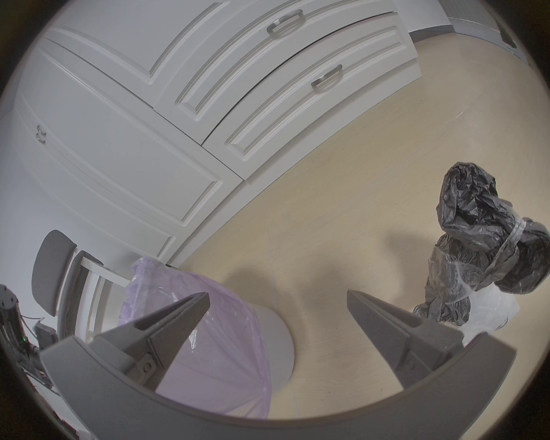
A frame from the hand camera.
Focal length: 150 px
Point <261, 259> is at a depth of 38cm.
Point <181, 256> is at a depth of 77cm.
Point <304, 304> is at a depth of 24cm.
